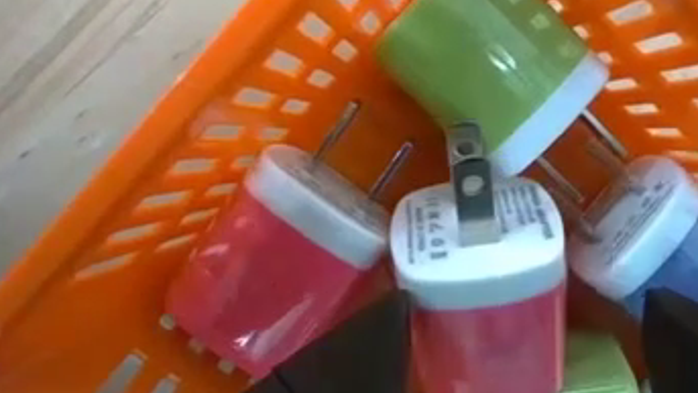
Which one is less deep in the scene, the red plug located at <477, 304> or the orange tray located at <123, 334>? the red plug
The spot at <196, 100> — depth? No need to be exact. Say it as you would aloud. eighty millimetres
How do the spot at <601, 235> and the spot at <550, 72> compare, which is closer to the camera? the spot at <550, 72>
